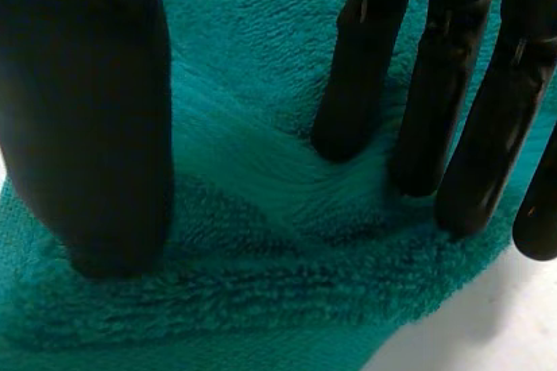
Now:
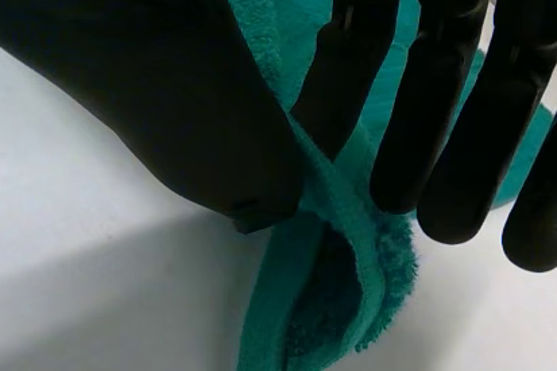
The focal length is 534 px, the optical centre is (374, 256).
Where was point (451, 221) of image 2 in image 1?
moved
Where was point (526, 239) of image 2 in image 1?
on the gripper
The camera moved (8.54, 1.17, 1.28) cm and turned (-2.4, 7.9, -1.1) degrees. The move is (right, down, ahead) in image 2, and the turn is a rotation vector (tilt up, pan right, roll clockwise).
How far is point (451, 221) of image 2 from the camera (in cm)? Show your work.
Same point in image 1: it moved, so can't triangulate
Depth: about 12.5 cm
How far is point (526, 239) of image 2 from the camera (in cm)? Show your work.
Same point in image 1: it moves with the camera, so can't triangulate
Depth: about 11.9 cm
